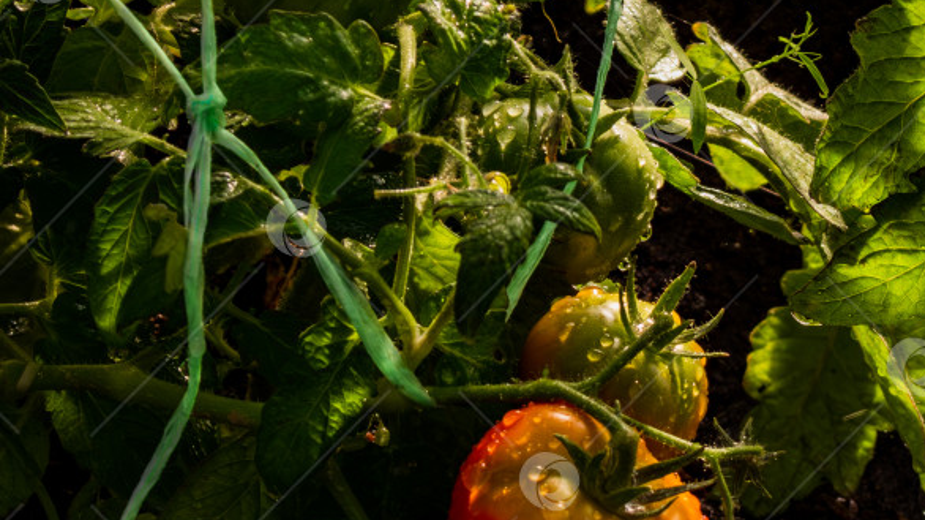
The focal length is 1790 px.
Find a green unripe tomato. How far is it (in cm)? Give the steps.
Pixel: (633, 384)
Endpoints: (542, 316), (704, 413)
Size in the image = √((704 - 542)² + (413 - 316)²) = 189 px
Actual size ≈ 5.1 cm
Distance = focal length · actual size / size in the image = 1790 · 5.1 / 189 = 48.3 cm
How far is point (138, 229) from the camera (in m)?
0.429
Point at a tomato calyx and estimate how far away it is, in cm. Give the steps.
Pixel: (629, 478)
Endpoints: (569, 457), (709, 486)
Size in the image = √((709 - 569)² + (486 - 457)²) = 143 px
Actual size ≈ 3.5 cm
Distance = focal length · actual size / size in the image = 1790 · 3.5 / 143 = 43.8 cm
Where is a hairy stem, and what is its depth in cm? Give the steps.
Pixel: (408, 163)
Endpoints: (401, 299), (408, 24)
Size in the image = √((408 - 401)² + (299 - 24)²) = 275 px
Actual size ≈ 6.7 cm
Distance = focal length · actual size / size in the image = 1790 · 6.7 / 275 = 43.6 cm
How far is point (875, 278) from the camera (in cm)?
49.0
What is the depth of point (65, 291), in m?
0.479
